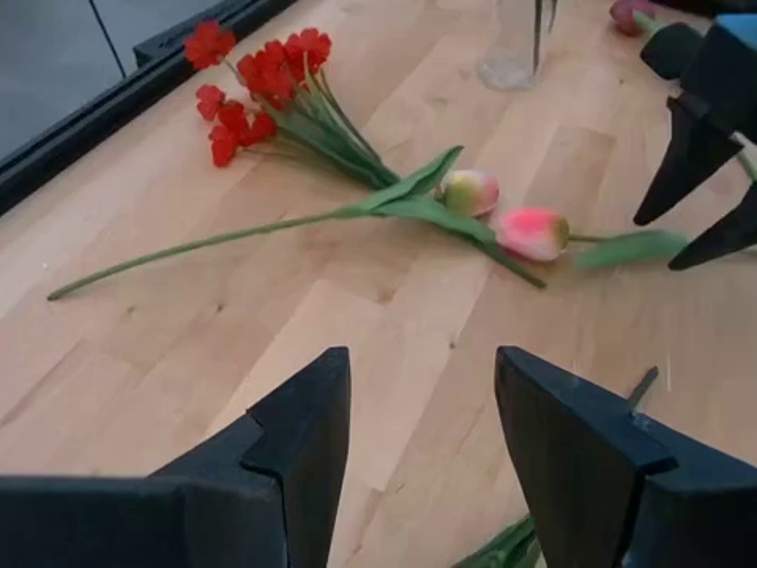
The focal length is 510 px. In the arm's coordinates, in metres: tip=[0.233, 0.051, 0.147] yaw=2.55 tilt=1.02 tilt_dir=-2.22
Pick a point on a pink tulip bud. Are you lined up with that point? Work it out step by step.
Pink tulip bud: pixel (533, 229)
Where the gripper would land, going straight down: (366, 545)
Error right in the image ≈ 0.100 m
Error up in the image ≈ 0.177 m
Image right, in the arm's axes = (cos(yaw), sin(yaw)) = (cos(2.55), sin(2.55)) = (-0.830, 0.558)
Image up, in the arm's axes = (-sin(yaw), cos(yaw)) = (-0.558, -0.830)
Move = error right × image right + error up × image up = 0.100 × (-0.830, 0.558) + 0.177 × (-0.558, -0.830) = (-0.182, -0.091) m
Goal = tip + move = (0.233, 0.051) + (-0.182, -0.091) = (0.051, -0.040) m
Length of the move = √((-0.182)² + (-0.091)²) = 0.203 m
Lined up (within 0.02 m)? 0.203 ≥ 0.02, so no
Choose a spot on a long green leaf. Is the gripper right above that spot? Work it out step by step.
Long green leaf: pixel (645, 245)
Where the gripper would land, going straight down: (366, 545)
Error right in the image ≈ 0.189 m
Error up in the image ≈ 0.188 m
Image right, in the arm's axes = (cos(yaw), sin(yaw)) = (cos(2.55), sin(2.55)) = (-0.830, 0.558)
Image up, in the arm's axes = (-sin(yaw), cos(yaw)) = (-0.558, -0.830)
Move = error right × image right + error up × image up = 0.189 × (-0.830, 0.558) + 0.188 × (-0.558, -0.830) = (-0.262, -0.051) m
Goal = tip + move = (0.233, 0.051) + (-0.262, -0.051) = (-0.029, 0.000) m
Length of the move = √((-0.262)² + (-0.051)²) = 0.267 m
Lined up (within 0.02 m)? 0.267 ≥ 0.02, so no
